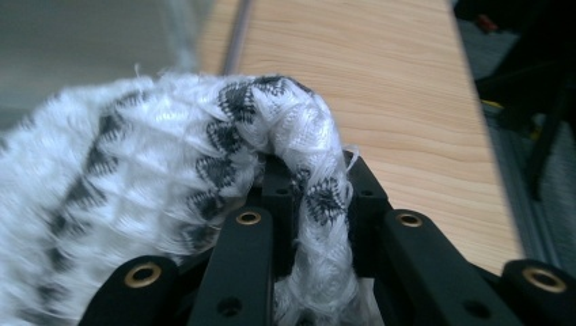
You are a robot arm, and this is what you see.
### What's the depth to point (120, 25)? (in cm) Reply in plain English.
Point (120, 25) has a depth from the camera of 24.0 centimetres.

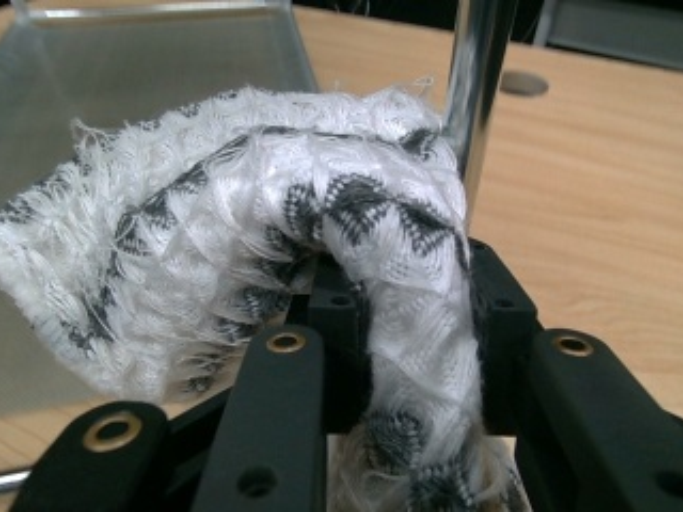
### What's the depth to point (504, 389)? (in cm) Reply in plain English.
Point (504, 389) has a depth from the camera of 7.8 centimetres.

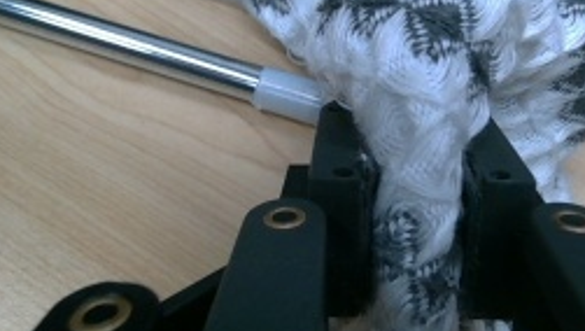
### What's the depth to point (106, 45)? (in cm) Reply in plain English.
Point (106, 45) has a depth from the camera of 14.0 centimetres.

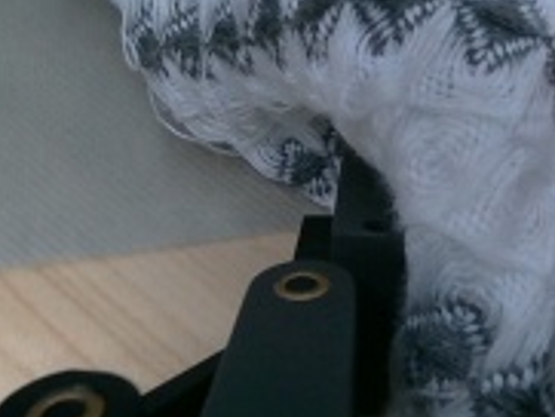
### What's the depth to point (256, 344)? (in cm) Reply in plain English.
Point (256, 344) has a depth from the camera of 6.5 centimetres.

